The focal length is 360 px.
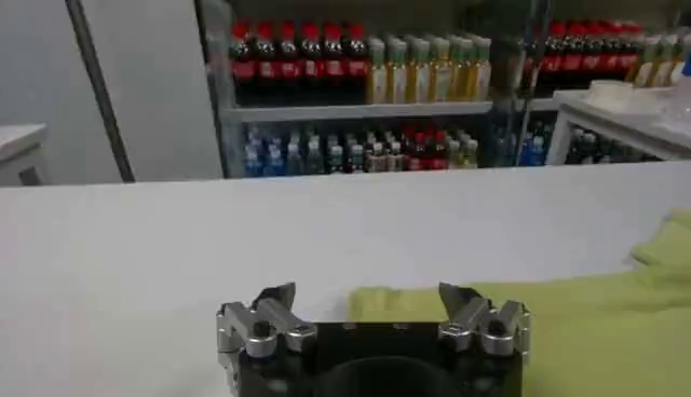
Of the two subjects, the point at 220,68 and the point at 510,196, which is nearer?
the point at 510,196

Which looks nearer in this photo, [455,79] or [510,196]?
[510,196]

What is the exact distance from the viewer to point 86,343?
0.850ft

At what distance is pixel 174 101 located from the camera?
164.7 cm

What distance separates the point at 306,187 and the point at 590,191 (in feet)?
1.259

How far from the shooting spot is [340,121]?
1.411 m

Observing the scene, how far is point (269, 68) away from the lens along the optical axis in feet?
3.626

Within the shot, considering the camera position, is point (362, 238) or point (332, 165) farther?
point (332, 165)

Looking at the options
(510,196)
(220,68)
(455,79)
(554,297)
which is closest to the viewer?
(554,297)

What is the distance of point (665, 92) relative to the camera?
106.3 centimetres

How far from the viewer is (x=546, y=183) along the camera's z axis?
49.7cm

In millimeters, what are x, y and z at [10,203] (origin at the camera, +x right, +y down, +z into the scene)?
(-428, 0, 451)

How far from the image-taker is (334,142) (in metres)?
1.304

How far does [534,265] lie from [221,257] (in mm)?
304

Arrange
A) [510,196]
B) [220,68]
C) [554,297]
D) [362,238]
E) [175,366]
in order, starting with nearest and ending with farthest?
[175,366], [554,297], [362,238], [510,196], [220,68]

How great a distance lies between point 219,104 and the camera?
1.056 meters

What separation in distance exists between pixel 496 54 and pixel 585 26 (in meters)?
0.407

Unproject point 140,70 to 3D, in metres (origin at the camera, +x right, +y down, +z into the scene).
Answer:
(-0.915, -0.590, 1.573)

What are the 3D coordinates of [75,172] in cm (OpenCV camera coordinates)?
(-134.1, -15.4, 174.5)

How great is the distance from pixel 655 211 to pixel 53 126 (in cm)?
214.5

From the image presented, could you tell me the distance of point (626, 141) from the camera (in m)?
0.882

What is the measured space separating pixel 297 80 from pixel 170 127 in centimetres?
88.2

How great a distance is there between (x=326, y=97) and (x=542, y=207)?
886 millimetres
